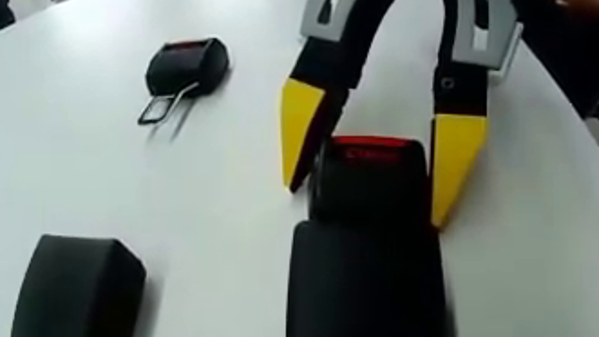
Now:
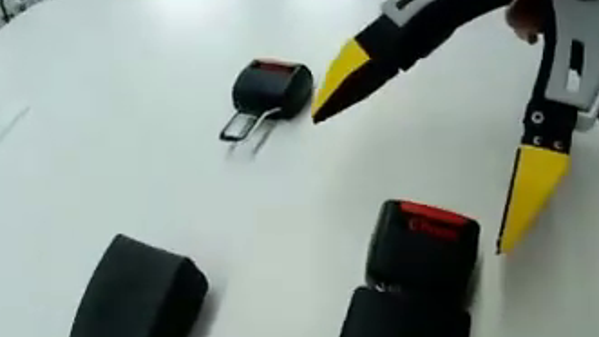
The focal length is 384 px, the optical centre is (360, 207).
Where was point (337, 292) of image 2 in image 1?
[285, 249]
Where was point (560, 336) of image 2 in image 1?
[538, 248]
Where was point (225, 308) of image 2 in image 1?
[168, 294]
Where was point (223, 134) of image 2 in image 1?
[141, 120]
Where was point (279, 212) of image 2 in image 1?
[209, 183]
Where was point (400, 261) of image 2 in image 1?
[343, 196]
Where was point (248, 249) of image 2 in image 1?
[182, 226]
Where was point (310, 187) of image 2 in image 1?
[237, 153]
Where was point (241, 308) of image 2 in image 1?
[185, 289]
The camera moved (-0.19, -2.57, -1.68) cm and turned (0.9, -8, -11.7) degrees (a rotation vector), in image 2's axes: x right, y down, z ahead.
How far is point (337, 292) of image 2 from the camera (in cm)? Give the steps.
In image 1: (285, 249)
Lens distortion: small
Without the rotation = (285, 249) rotated by (-0.9, 8, 11.7) degrees = (332, 244)
Shift in y = 244 − 292 = -48 px
Pixels from centre = 244 − 207 = 37 px
Depth = (focal length × move down − pixels from centre × move ahead) ÷ shift = (384 × (-2.57) − 37 × (-1.68)) ÷ (-48) = (-986.88 − (-62.16)) ÷ (-48) = -924.72 ÷ (-48) = 19.3 cm
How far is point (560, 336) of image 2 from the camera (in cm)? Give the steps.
In image 1: (538, 248)
Lens distortion: too large to triangulate
Depth ≈ 17.3 cm
